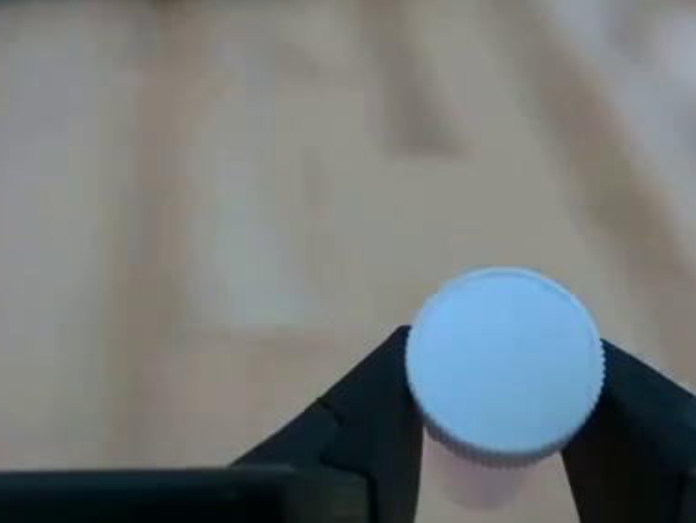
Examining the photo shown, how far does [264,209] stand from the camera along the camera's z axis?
0.905 ft

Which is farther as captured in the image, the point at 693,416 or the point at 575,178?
the point at 575,178

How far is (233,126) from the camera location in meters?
0.309

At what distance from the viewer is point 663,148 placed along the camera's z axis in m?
0.274

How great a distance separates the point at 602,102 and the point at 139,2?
0.283m

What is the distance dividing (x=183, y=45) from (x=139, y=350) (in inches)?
7.56

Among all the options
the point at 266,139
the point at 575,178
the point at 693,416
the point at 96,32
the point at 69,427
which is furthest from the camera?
the point at 96,32

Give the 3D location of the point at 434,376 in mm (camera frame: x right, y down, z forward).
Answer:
(12, 15, 79)

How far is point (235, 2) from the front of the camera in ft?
1.223

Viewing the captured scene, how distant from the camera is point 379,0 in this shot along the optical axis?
363mm

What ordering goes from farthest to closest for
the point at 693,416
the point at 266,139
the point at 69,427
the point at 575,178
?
the point at 266,139 > the point at 575,178 > the point at 69,427 > the point at 693,416

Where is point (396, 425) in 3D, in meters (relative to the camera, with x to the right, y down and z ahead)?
(0.006, 0.020, 0.073)

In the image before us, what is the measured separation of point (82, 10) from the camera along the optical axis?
38.0 cm

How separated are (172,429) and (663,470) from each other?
0.192 m

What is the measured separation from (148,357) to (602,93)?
252mm

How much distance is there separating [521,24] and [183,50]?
0.195 meters

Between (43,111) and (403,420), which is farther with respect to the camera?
(43,111)

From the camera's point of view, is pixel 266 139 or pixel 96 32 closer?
pixel 266 139

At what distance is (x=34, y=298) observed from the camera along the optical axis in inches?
10.27

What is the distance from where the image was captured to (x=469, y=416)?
7.5 cm

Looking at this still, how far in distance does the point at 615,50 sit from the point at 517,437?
12.31 inches

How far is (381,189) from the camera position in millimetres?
276

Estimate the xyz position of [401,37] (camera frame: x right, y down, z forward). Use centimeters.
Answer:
(3.1, -12.9, 34.0)
